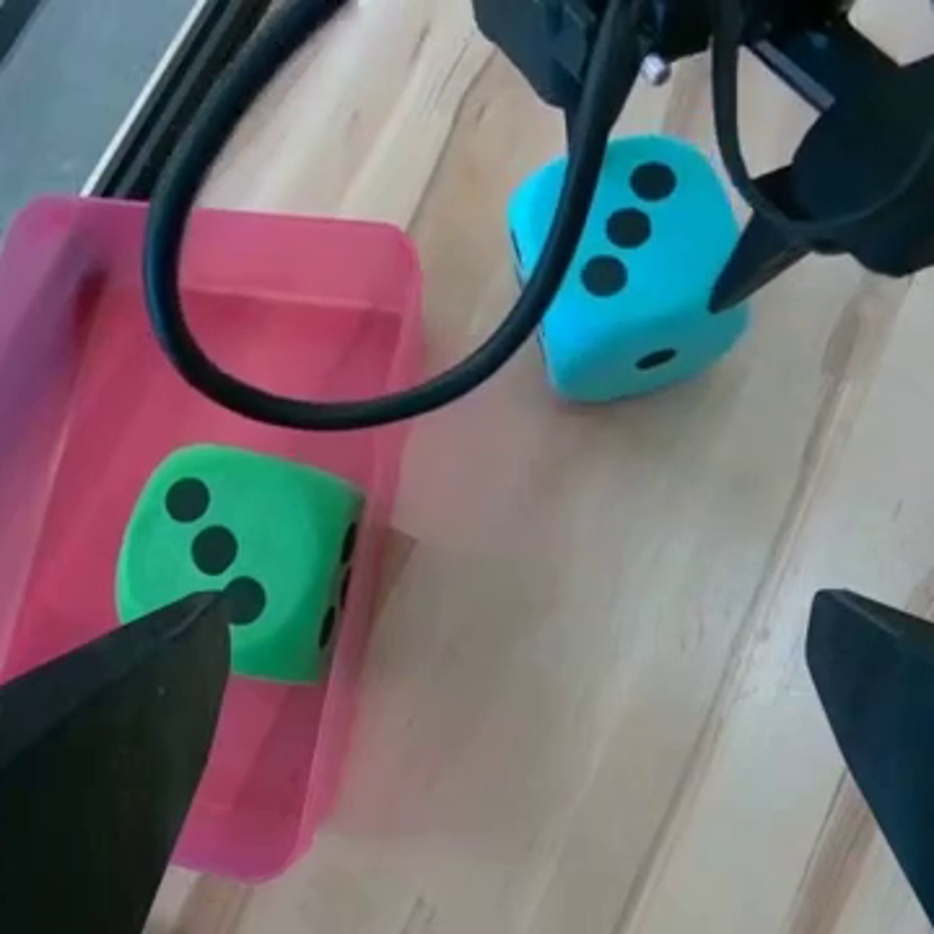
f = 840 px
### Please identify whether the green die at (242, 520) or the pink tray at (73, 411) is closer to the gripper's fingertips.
The green die

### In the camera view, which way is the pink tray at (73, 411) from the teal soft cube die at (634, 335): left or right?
Left

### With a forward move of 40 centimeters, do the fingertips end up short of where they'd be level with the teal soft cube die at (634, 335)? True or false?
False

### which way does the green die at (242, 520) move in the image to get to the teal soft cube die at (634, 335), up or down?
Up

